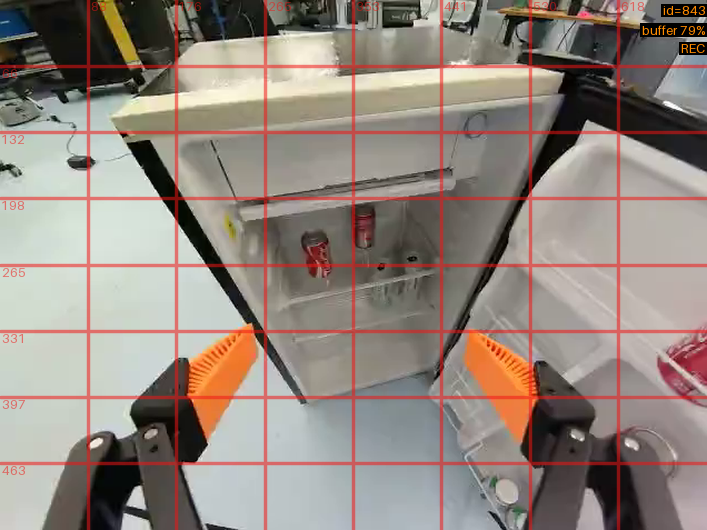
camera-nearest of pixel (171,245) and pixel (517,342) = Pixel (517,342).
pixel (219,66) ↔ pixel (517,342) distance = 21 in.
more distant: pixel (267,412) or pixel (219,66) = Pixel (267,412).
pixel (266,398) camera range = 32 in.
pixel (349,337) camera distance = 35 in.
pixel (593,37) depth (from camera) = 85 in.
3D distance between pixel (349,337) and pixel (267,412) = 13 in.
